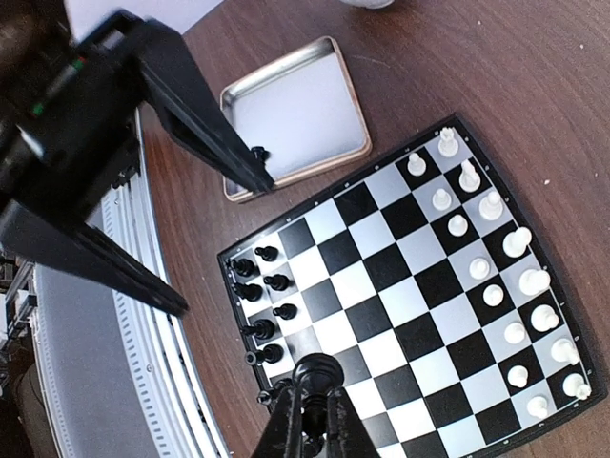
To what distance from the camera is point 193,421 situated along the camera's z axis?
1.066 ft

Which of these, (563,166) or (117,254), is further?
(563,166)

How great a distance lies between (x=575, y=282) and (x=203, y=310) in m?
0.376

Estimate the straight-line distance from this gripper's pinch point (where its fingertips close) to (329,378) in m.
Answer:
0.014

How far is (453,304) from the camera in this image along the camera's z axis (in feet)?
0.755

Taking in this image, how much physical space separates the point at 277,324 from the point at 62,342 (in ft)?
1.714

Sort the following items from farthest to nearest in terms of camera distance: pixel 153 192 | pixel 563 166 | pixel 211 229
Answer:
pixel 153 192, pixel 211 229, pixel 563 166

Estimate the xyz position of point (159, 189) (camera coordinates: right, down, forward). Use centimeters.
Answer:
(-21.8, -5.4, 43.4)

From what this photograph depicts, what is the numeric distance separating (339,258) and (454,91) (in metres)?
0.201

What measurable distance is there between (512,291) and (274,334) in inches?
8.27

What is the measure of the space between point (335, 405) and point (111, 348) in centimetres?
47.5

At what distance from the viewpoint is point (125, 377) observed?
15.13 inches

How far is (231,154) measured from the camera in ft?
0.389

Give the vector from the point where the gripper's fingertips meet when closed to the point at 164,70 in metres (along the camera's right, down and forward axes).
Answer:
(-0.056, -0.112, 0.010)

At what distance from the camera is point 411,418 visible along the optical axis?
22.1cm

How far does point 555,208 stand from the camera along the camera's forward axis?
222 mm

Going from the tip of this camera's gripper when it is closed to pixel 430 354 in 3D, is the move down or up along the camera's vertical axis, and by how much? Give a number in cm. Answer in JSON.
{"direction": "down", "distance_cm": 4.6}

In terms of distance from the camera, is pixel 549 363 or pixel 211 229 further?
pixel 211 229

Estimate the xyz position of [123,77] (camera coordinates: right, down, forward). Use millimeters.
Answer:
(-73, -58, 103)

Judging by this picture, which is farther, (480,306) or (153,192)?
(153,192)

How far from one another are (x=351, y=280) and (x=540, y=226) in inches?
6.76

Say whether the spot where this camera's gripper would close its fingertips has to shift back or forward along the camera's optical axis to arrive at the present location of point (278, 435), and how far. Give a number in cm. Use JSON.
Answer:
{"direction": "back", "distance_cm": 2.8}

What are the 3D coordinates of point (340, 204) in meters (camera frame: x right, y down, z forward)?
(0.028, -0.020, 0.290)

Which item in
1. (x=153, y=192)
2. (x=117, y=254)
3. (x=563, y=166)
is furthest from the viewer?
(x=153, y=192)

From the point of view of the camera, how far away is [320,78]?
13.89 inches

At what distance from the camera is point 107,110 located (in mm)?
106

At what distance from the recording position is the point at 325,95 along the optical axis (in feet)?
1.130
